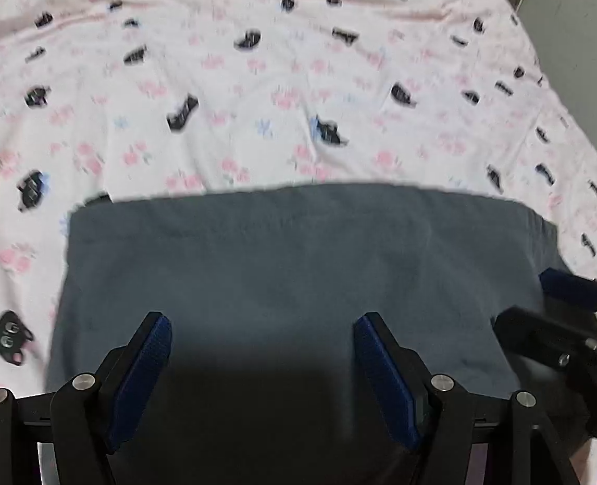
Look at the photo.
* **the spot at (61, 74) depth from viewpoint:** 0.23 metres
* **depth reading for the spot at (440, 93):** 0.32 metres
* **depth of the spot at (244, 414):** 0.11 metres
* **depth of the spot at (385, 361):** 0.09 metres
* **viewer distance to the spot at (315, 425):** 0.11 metres
* **the spot at (153, 270) depth from viewpoint:** 0.13 metres
